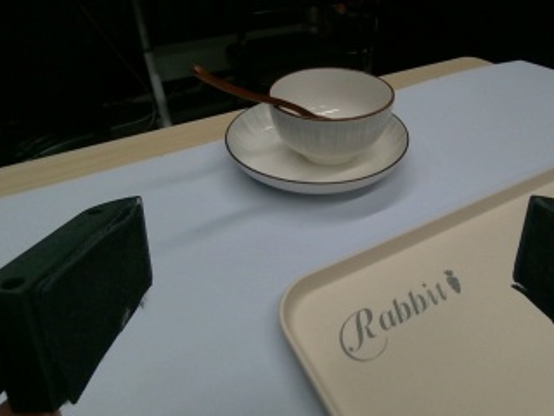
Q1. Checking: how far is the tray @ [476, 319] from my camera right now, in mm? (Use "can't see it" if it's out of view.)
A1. Around 232 millimetres

